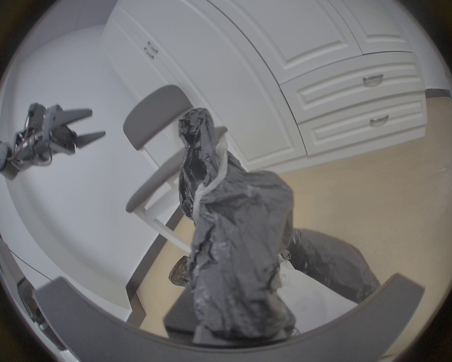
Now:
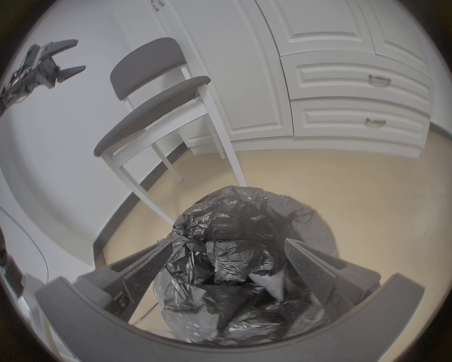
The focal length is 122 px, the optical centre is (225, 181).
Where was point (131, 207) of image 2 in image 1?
[160, 248]
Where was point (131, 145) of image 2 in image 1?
[163, 199]
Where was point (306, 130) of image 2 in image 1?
[318, 147]
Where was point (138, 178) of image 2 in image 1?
[163, 220]
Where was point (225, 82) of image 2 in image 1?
[233, 119]
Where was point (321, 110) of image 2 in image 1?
[328, 125]
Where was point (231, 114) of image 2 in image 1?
[243, 147]
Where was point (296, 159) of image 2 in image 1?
[314, 177]
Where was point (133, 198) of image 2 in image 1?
[161, 239]
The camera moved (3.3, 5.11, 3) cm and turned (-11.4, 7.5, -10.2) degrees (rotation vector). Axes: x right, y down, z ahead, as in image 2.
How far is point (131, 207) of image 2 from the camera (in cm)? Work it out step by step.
Match in image 1: (160, 248)
Lens distortion: too large to triangulate
Depth ≈ 81.0 cm
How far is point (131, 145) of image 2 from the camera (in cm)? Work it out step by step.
Match in image 1: (163, 199)
Lens distortion: too large to triangulate
Depth ≈ 27.3 cm
